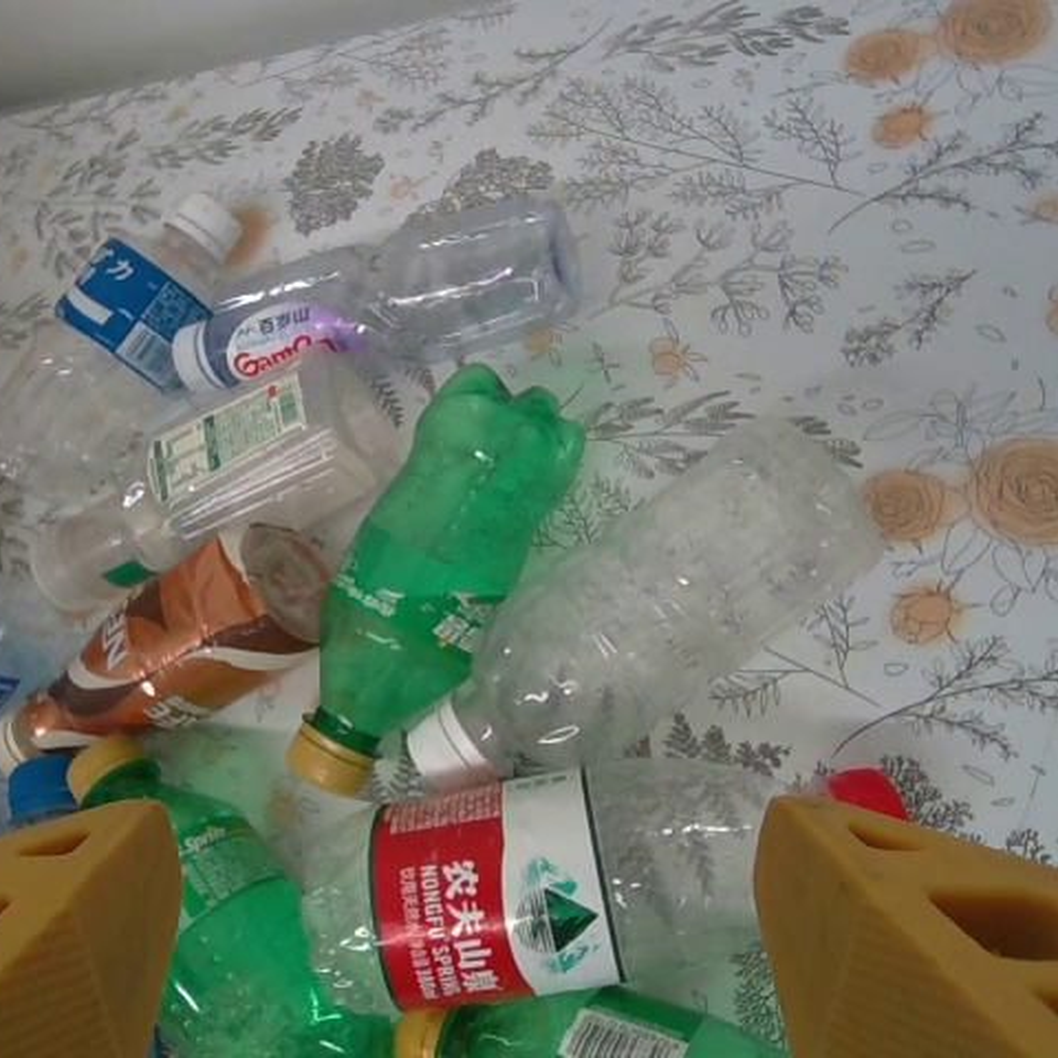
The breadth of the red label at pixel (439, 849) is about 3.6 cm.
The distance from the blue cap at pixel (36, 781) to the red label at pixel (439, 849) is 19.4 cm.
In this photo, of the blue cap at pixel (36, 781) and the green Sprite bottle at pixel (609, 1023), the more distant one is the blue cap.
